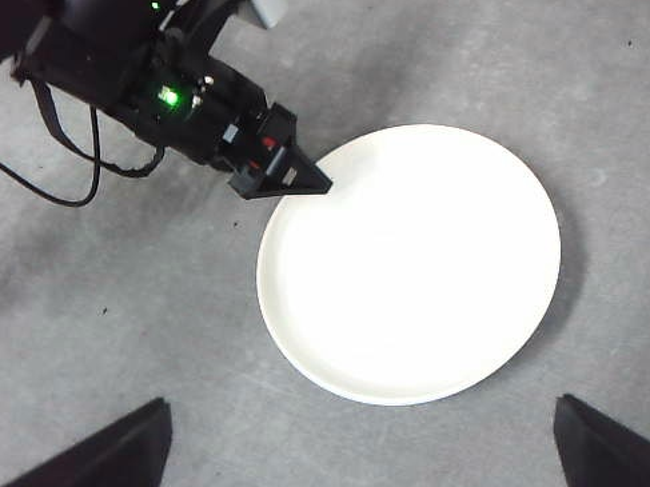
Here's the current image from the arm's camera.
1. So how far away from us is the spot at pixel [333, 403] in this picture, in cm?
Its depth is about 39.9 cm.
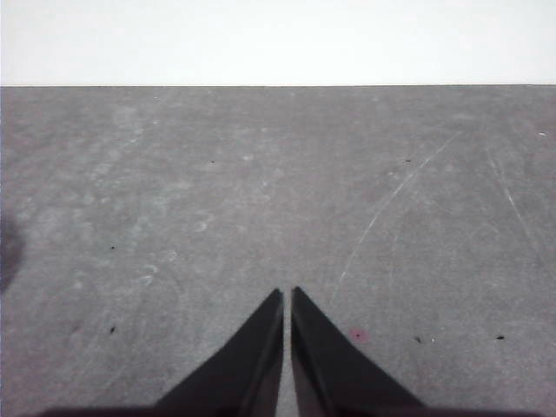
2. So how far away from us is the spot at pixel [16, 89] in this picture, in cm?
Its depth is about 67.8 cm.
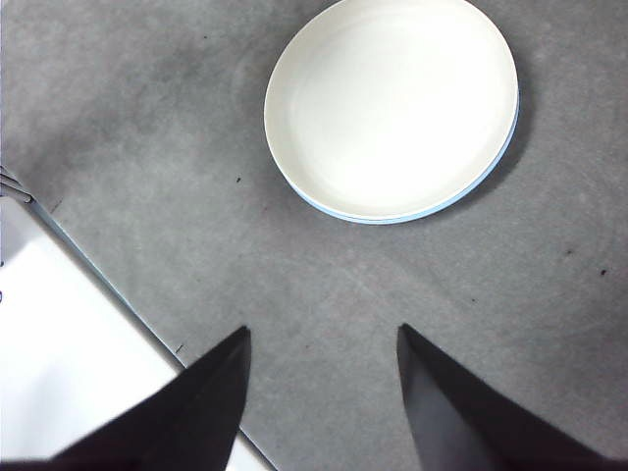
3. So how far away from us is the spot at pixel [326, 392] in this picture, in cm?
Its depth is about 33.3 cm.
